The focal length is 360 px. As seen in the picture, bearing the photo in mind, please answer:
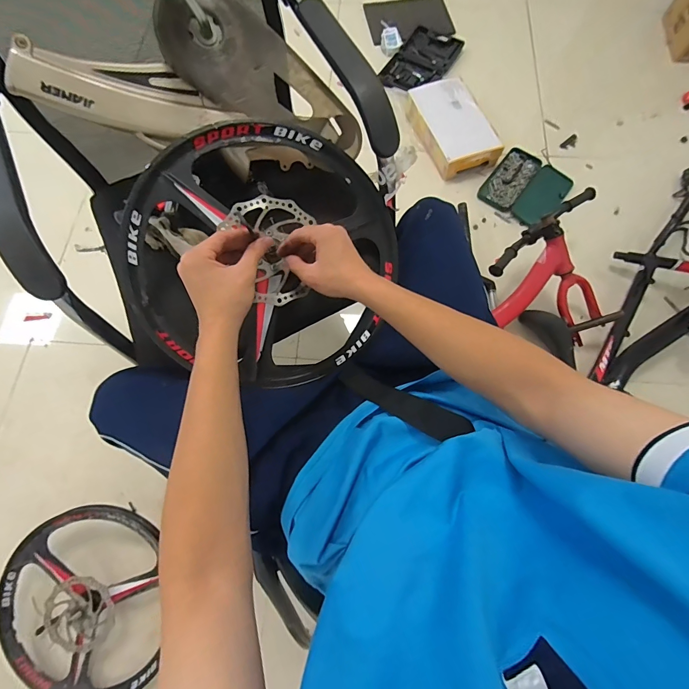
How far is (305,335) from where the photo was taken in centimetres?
109.9

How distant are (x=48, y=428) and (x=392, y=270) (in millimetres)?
1016

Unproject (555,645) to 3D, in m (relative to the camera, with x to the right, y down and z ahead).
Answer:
(0.113, 0.161, 0.195)

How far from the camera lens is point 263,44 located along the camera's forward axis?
56.4 cm

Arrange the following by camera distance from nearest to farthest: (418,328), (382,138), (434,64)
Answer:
(418,328)
(382,138)
(434,64)

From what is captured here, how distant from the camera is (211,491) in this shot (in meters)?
0.317

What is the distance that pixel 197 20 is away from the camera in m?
0.526

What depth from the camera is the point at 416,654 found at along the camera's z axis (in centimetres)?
22.3

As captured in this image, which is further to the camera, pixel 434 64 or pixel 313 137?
pixel 434 64

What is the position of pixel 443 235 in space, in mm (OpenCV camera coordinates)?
(167, -185, 618)

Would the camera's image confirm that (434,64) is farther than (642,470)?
Yes

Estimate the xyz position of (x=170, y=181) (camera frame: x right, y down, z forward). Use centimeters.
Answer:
(-25.9, -24.2, 54.3)

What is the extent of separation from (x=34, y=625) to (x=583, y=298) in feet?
5.298

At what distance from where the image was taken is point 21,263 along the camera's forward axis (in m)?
0.441

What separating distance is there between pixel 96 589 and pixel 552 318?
50.46 inches

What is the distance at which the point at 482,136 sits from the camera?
3.991 ft

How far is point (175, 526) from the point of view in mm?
295

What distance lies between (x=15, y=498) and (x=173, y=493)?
999 millimetres

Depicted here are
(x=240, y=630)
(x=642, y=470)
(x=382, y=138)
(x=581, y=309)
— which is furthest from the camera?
(x=581, y=309)

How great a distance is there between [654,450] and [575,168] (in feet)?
4.618

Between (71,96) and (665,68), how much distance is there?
72.50 inches

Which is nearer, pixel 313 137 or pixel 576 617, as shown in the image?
pixel 576 617

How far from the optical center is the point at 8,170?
46.1 cm
